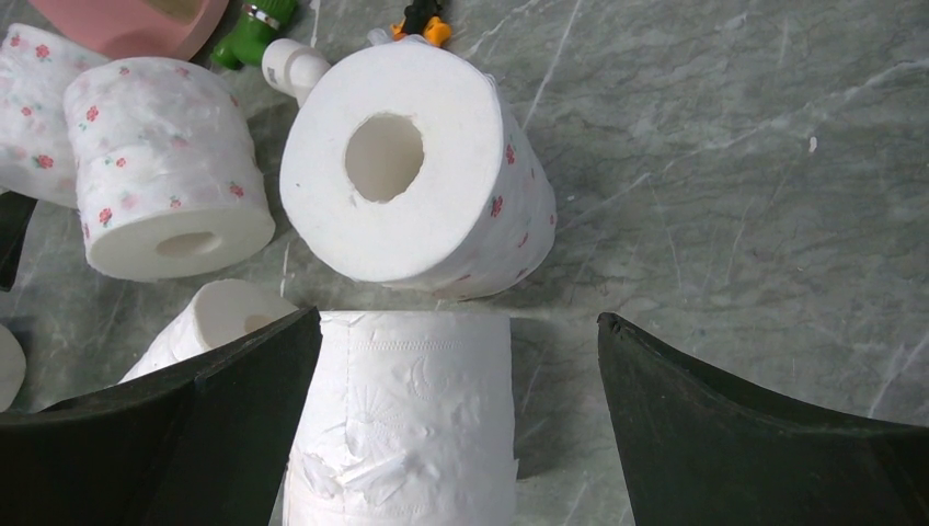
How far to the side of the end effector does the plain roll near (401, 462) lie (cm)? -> 2.4 centimeters to the left
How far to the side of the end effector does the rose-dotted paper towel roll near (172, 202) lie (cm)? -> 17.3 centimeters to the left
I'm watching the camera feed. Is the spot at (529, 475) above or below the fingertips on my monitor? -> below
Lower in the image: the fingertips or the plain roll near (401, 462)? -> the plain roll near (401, 462)
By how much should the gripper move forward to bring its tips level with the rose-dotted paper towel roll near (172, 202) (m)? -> 0.124 meters
